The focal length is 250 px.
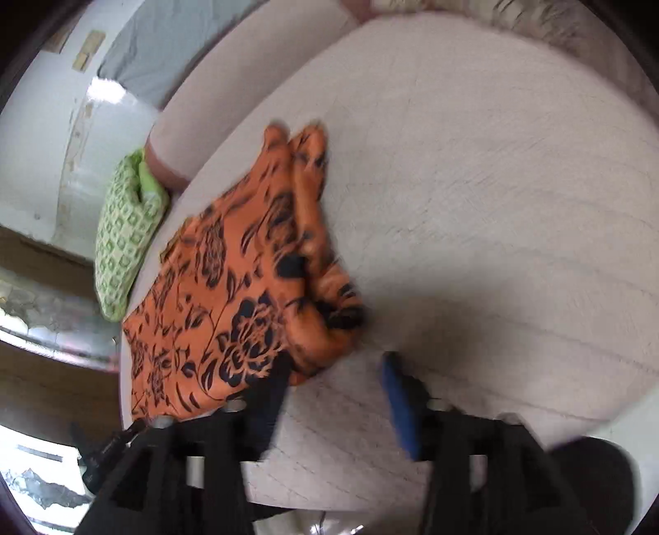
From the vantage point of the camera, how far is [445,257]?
4.41 inches

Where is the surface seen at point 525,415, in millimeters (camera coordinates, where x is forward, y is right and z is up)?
(69, 75, -51)

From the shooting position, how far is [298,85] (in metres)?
0.325

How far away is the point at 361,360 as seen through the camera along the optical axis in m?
0.123

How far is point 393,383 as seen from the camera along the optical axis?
0.298 ft

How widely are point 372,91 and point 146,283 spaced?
0.604 meters

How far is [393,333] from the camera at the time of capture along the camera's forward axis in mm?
118

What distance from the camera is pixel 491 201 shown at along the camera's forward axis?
103 mm

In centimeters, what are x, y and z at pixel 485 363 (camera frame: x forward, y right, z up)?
(8.7, 6.2, -3.1)

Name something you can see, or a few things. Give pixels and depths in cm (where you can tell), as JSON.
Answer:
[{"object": "garment", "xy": [231, 296]}, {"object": "seat", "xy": [494, 185], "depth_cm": 10.3}]

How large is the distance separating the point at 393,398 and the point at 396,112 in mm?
199

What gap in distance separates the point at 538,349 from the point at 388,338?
0.232 feet

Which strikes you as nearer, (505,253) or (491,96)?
(505,253)

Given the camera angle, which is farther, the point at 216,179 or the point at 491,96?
the point at 216,179

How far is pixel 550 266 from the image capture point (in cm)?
7.8

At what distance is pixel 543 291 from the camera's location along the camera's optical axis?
0.256ft

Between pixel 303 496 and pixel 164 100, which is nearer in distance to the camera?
pixel 303 496

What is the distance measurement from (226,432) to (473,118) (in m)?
0.205
